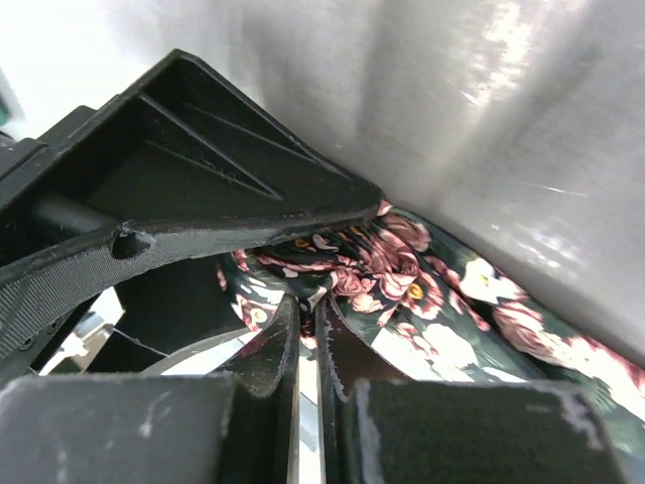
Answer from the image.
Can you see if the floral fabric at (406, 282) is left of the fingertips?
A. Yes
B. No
B. No
